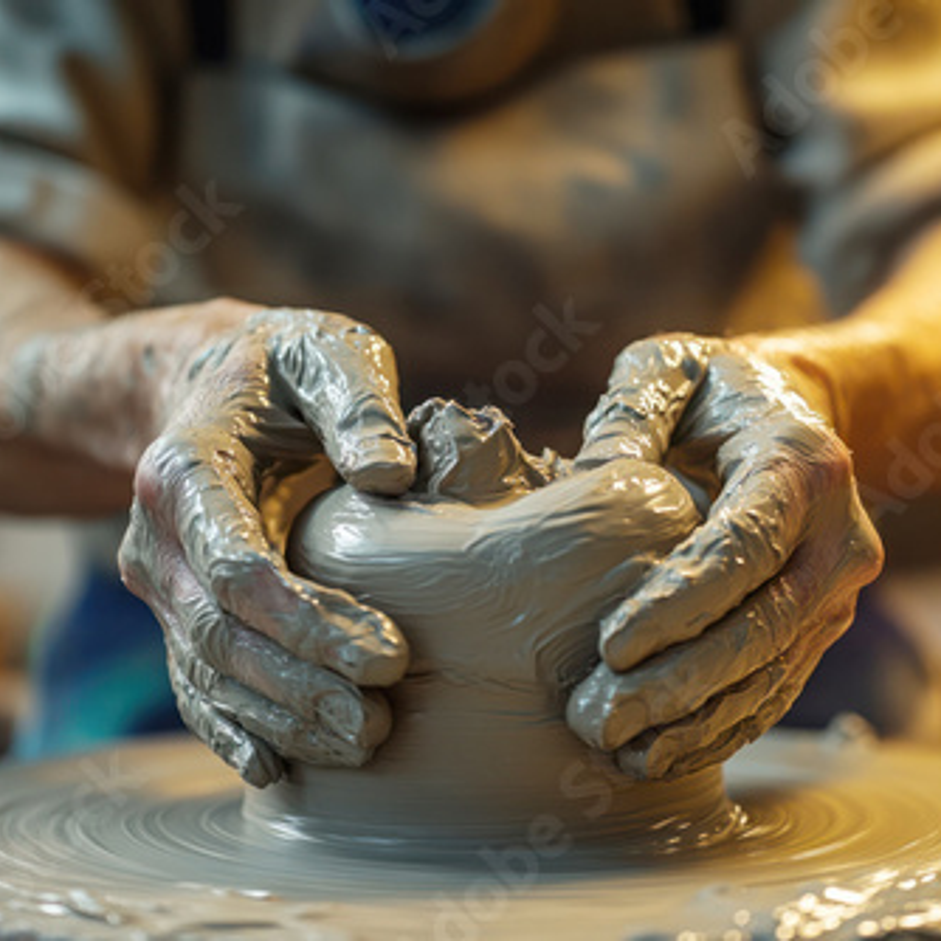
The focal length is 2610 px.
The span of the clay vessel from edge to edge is 14.5 cm.
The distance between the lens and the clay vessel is 87.5 cm.
